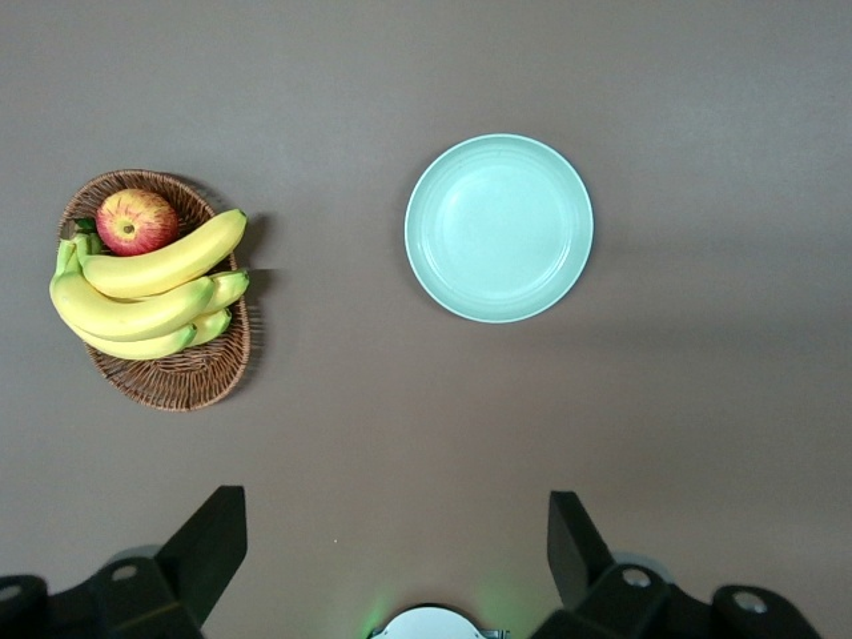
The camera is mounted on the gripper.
Would turning the camera to the left make the red-yellow apple drift toward the edge of the frame?
Answer:
no
Which would need a smaller patch of clear table to be put down, the red-yellow apple or the plate at pixel (498, 216)?
Answer:
the red-yellow apple
Would the claim that the red-yellow apple is larger than the plate at pixel (498, 216) be incorrect for the real objects?
Answer:
yes
